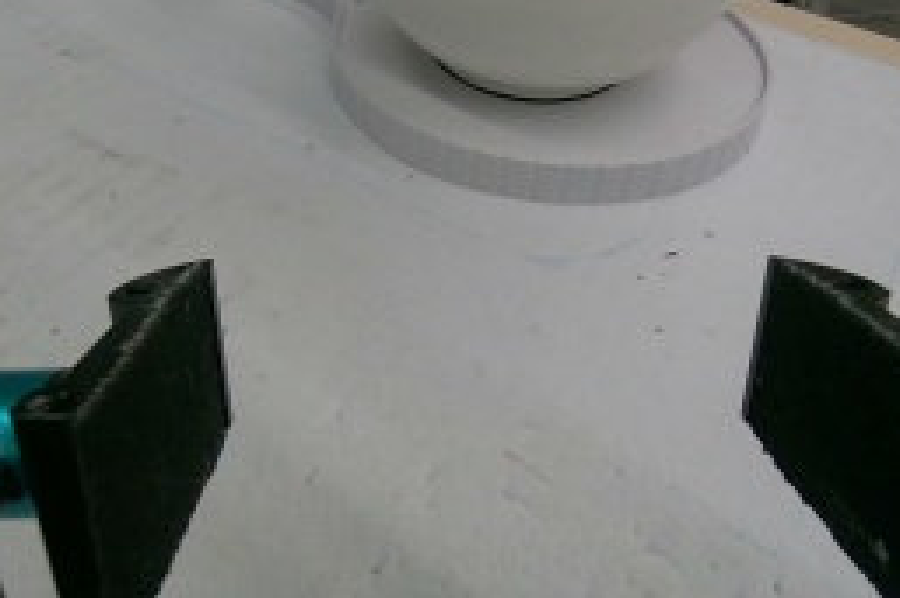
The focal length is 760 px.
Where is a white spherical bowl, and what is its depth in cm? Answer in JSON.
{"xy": [548, 22], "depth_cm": 21.9}
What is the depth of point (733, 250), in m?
0.237
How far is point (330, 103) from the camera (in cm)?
28.2
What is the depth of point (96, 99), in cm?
27.8
